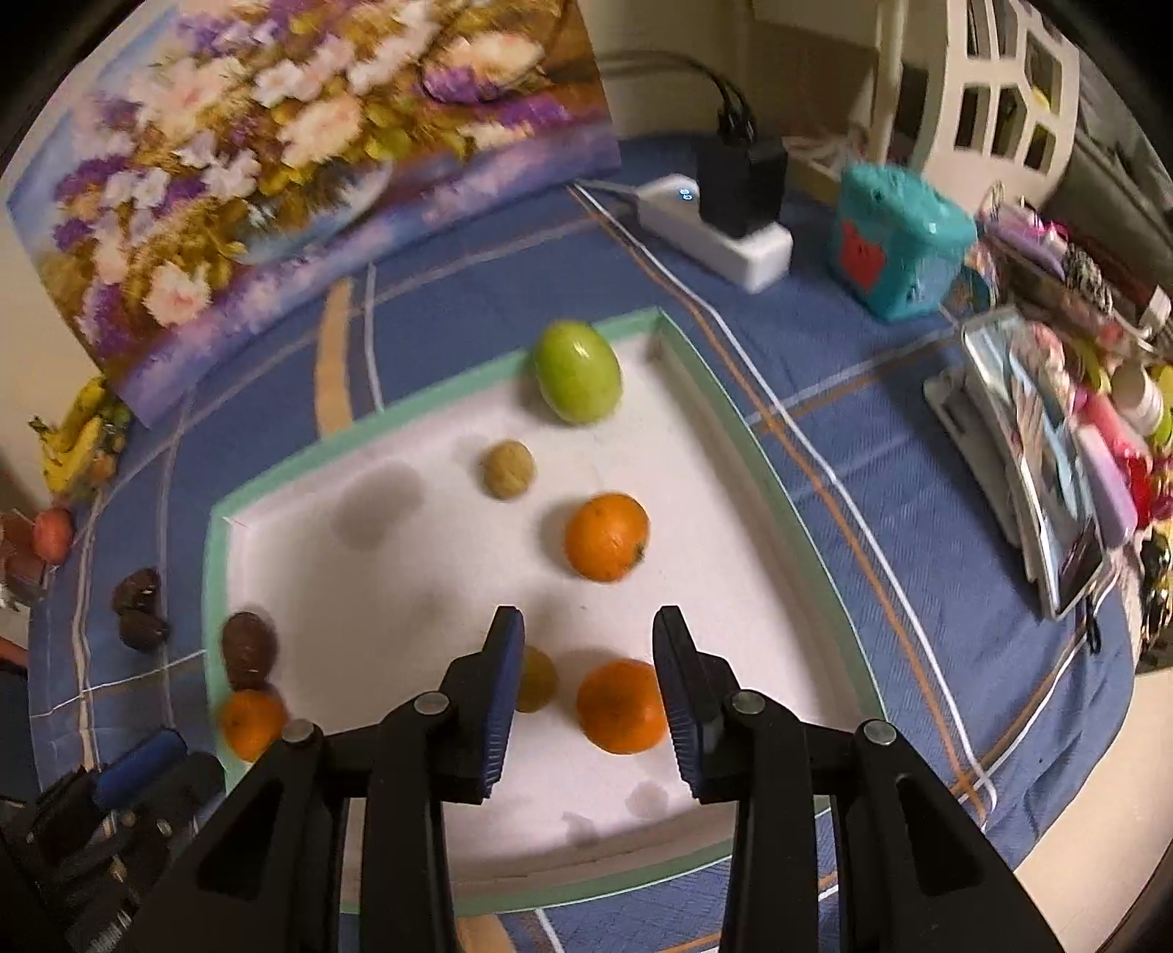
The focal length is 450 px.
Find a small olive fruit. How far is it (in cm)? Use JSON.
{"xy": [534, 677], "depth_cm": 15.6}
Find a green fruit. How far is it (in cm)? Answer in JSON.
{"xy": [578, 372], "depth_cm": 18.7}
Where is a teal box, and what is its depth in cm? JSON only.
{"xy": [898, 243], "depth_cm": 18.0}
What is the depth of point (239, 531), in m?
0.224
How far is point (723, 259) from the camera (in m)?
0.248
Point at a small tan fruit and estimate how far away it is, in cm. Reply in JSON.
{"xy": [509, 469], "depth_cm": 19.6}
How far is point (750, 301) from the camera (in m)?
0.246
